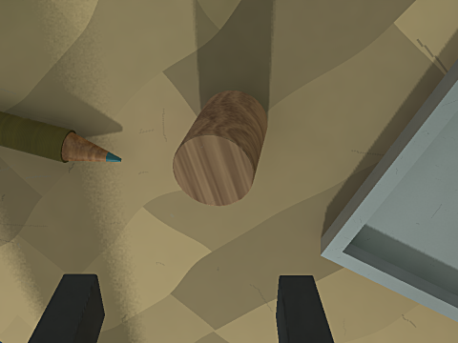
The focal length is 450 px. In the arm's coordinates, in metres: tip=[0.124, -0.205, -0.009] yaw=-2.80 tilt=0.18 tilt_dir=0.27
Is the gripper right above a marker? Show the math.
Marker: pixel (8, 130)
Going straight down, the gripper lands at: (223, 200)
Gap right in the picture ~ -0.104 m
Gap up in the picture ~ 0.005 m
Picture right, in the arm's axes = (cos(yaw), sin(yaw)) = (cos(-2.80), sin(-2.80)) = (-0.942, -0.335)
Picture up, in the arm's axes = (-sin(yaw), cos(yaw)) = (0.335, -0.942)
Move = gap right * picture right + gap up * picture up = -0.104 * (-0.942, -0.335) + 0.005 * (0.335, -0.942) = (0.100, 0.030) m
Goal = tip + move = (0.124, -0.205) + (0.100, 0.030) = (0.224, -0.175) m
Length of the move = sqrt(0.100**2 + 0.030**2) = 0.104 m
Lined up (within 0.02 m)? 0.104 >= 0.02, so no
